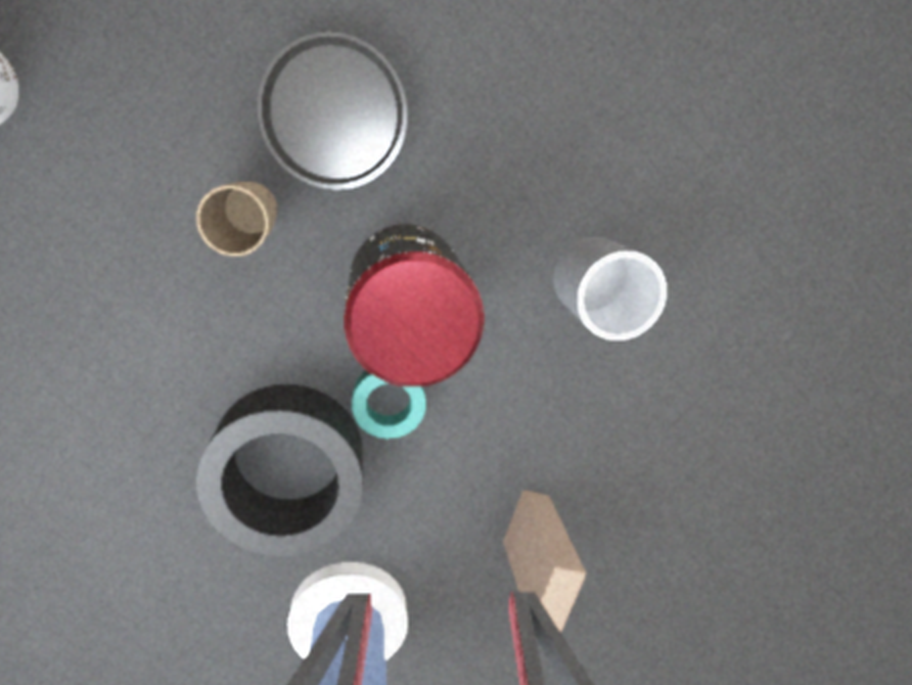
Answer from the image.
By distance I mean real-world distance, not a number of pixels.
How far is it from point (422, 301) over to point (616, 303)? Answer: 17.6 cm
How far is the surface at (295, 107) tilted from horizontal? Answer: 0°
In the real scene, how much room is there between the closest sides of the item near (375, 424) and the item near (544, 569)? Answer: 10.4 cm
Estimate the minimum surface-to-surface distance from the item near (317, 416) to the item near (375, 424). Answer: 0.6 cm
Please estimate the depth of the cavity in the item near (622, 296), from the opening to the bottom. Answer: 5.7 cm
